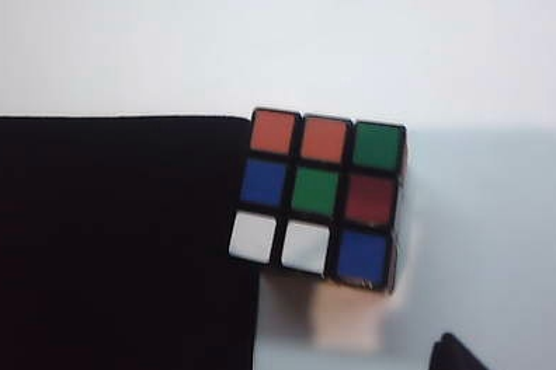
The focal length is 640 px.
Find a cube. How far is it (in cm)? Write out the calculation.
Position in the image: (322, 196)
Edge pixels: (310, 276), (330, 118)
Size in pixels = sqrt((330 - 310)^2 + (276 - 118)^2) = 159 px
Actual size: about 5.7 cm
Depth = focal length * actual size / size in pixels = 640 * 5.7 / 159 = 22.9 cm
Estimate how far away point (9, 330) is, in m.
0.30
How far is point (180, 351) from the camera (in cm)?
27.6
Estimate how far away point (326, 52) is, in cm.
30.8
